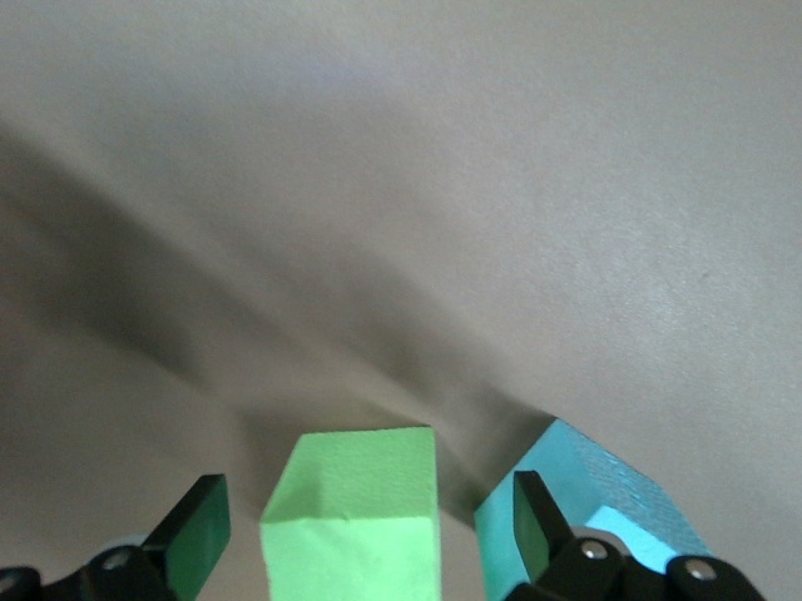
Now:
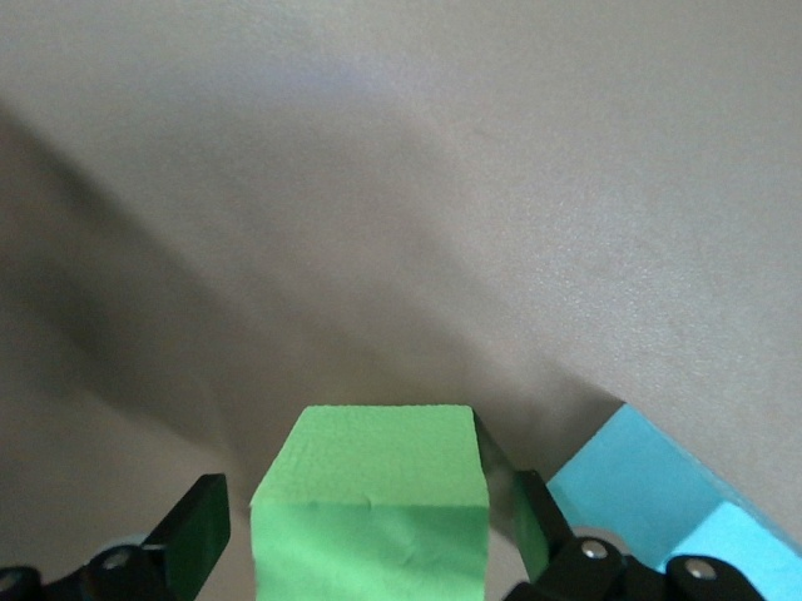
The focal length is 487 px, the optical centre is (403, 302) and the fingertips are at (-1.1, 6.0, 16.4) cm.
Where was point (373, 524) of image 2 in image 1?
[350, 535]
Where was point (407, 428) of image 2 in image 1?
[380, 452]
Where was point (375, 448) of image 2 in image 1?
[353, 471]
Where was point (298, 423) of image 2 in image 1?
[295, 451]
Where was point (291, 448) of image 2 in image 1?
[289, 475]
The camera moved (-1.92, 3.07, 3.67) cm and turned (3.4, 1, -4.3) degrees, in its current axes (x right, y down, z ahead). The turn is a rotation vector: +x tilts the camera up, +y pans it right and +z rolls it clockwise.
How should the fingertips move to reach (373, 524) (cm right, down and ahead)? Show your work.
Same point in image 1: (350, 535)
Lens distortion: small
With the camera's turn undone = (350, 535) rotated by (-3.4, -1, 4.3) degrees = (321, 567)
Parallax in x = 321 − 373 = -52 px
Pixels from centre = 321 − 403 = -82 px
Depth = (focal length × move right − pixels from centre × move ahead) / parallax = (487 × (-1.92) − (-82) × 3.67) / (-52) = (-935.04 − (-300.94)) / (-52) = -634.1 / (-52) = 12.2 cm
Right of the camera = (x − centre x) × depth / focal length = (373 − 403) × 12.2 / 487 = -0.8 cm
Down from the camera = (y − centre y) × depth / focal length = (524 − 302) × 12.2 / 487 = 5.6 cm
From the fingertips = (right, down, depth) − fingertips = (-0.8, 5.6, 12.2) − (-1.1, 6.0, 16.4) = (0.3, -0.4, -4.2) cm
Between the fingers? maybe
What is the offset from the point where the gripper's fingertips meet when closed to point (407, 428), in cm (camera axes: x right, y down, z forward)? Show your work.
Same point in image 1: (380, 452)
Lens distortion: small
With the camera's turn undone = (380, 452) rotated by (-3.4, -1, 4.3) degrees = (358, 482)
Parallax in y = 482 − 428 = 54 px
Pixels from centre = 482 − 302 = 180 px
Depth = (focal length × move down − pixels from centre × move ahead) / parallax = (487 × 3.07 − 180 × 3.67) / 54 = (1495.09 − 660.6) / 54 = 834.49 / 54 = 15.5 cm
Right of the camera = (x − centre x) × depth / focal length = (407 − 403) × 15.5 / 487 = 0.1 cm
Down from the camera = (y − centre y) × depth / focal length = (428 − 302) × 15.5 / 487 = 4.0 cm
From the fingertips = (right, down, depth) − fingertips = (0.1, 4.0, 15.5) − (-1.1, 6.0, 16.4) = (1.2, -2.0, -0.9) cm
Between the fingers? no
